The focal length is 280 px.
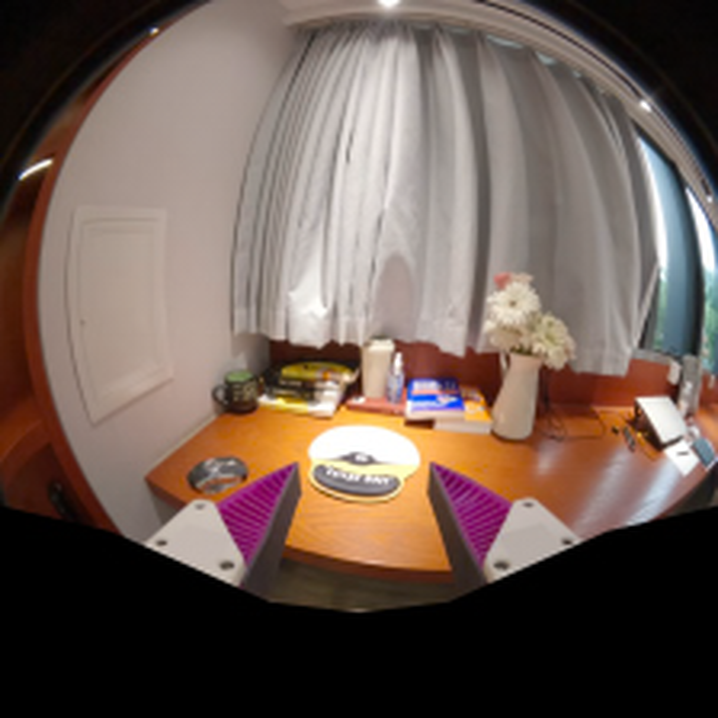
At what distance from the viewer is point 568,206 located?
0.551m

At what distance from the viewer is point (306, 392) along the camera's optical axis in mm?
748

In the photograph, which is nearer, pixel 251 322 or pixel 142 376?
pixel 142 376

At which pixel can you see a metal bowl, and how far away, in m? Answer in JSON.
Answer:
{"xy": [219, 475], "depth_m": 0.434}

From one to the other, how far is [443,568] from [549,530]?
0.335 m

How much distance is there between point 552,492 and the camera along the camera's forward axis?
1.351ft

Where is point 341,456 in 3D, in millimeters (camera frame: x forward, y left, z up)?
(560, 38, -205)

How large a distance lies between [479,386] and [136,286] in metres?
0.943

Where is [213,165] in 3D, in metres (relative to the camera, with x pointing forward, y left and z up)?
(0.491, 0.361, 0.476)

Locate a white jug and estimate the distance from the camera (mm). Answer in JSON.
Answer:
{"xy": [379, 370], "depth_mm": 755}

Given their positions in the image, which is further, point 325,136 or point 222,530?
point 325,136

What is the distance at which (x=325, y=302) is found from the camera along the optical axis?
2.103 feet

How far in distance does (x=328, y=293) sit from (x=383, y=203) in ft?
0.837

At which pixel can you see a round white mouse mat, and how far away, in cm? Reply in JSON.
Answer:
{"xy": [360, 482], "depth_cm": 46.5}

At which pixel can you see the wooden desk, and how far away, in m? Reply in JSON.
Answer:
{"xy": [370, 533], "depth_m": 0.372}

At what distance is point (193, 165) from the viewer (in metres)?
0.430

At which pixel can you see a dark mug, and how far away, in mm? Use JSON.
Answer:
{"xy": [238, 392], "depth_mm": 670}

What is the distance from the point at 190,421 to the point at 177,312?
260 mm

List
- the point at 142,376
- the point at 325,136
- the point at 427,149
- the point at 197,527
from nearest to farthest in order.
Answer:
the point at 197,527 → the point at 142,376 → the point at 325,136 → the point at 427,149

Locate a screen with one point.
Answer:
[668, 421]

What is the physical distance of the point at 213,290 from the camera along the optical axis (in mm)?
620

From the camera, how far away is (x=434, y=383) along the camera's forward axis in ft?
2.671

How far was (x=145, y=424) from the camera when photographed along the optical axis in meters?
0.428
